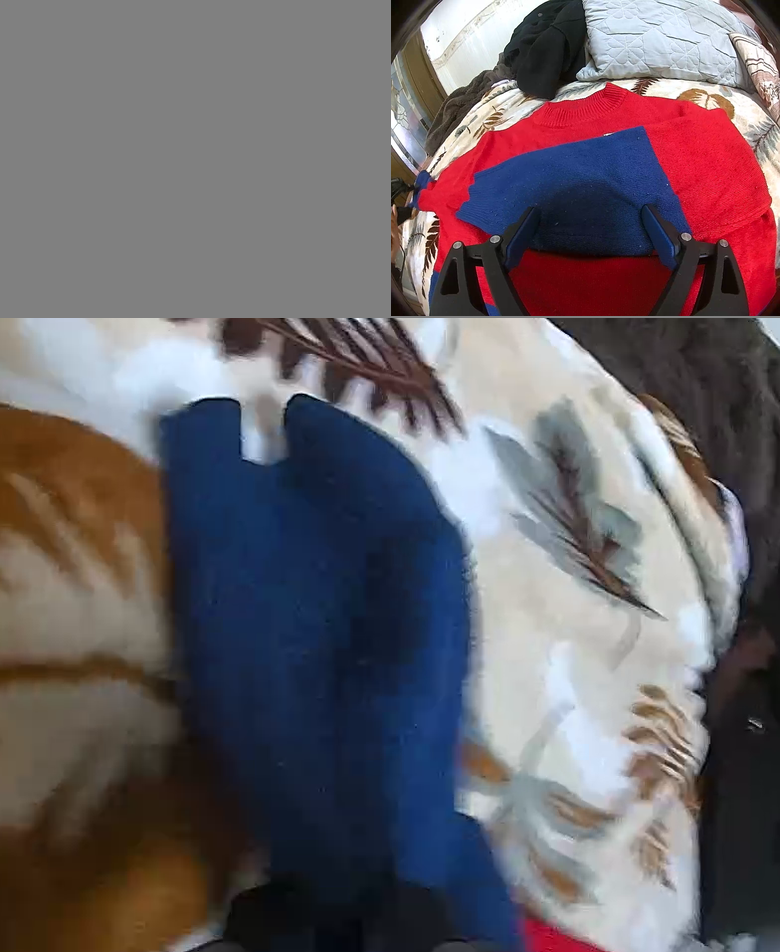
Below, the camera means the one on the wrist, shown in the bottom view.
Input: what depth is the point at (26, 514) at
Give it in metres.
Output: About 0.091 metres.
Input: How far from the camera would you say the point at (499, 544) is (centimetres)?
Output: About 23.4 centimetres.
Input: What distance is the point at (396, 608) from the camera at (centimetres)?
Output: 12.8 centimetres, roughly.
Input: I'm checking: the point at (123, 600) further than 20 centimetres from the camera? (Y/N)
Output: N
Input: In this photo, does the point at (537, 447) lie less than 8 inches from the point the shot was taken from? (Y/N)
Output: N
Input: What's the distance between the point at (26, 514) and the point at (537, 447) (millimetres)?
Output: About 243 millimetres apart.
